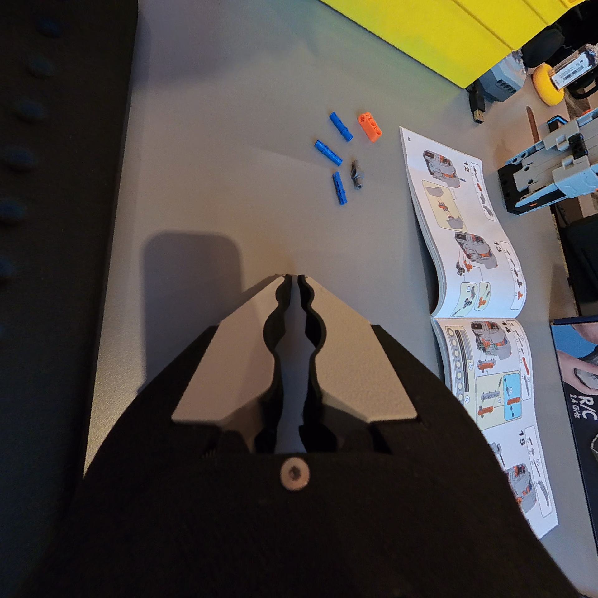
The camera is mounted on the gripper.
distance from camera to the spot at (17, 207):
9.1 cm.
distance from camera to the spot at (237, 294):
14.1 cm.
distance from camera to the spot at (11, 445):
8.0 cm.
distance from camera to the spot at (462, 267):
20.8 cm.
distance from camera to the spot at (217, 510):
4.5 cm.
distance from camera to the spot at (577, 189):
24.9 cm.
